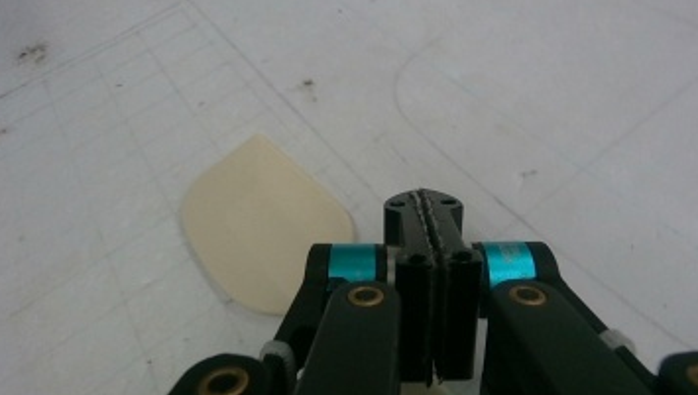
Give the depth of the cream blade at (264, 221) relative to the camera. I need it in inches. Approx. 5.1 inches
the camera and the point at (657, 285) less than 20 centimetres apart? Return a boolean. True
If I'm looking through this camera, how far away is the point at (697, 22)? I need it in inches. Approx. 5.4 inches
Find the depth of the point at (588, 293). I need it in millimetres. Approx. 97 millimetres
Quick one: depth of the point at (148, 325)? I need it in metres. Approx. 0.119 metres
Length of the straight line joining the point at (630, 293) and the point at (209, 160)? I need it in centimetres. Approx. 13.1 centimetres
